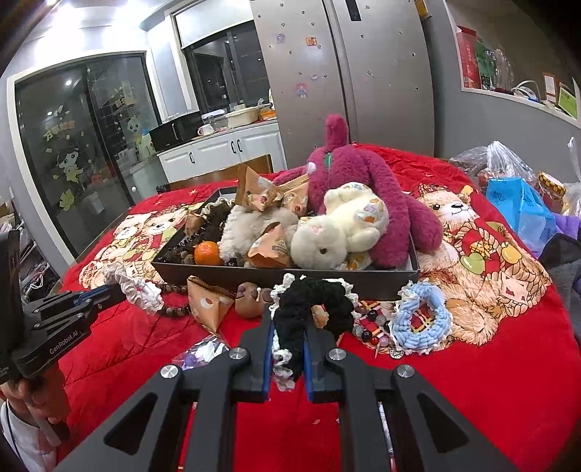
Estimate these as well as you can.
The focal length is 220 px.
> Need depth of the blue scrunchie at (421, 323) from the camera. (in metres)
0.167m
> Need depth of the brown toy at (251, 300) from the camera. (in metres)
0.202m
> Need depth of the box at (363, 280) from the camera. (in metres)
0.185m
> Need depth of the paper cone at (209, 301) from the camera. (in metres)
0.202m
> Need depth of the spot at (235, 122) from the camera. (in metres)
1.612m
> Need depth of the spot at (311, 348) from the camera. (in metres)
0.080m
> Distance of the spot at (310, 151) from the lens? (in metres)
1.195m
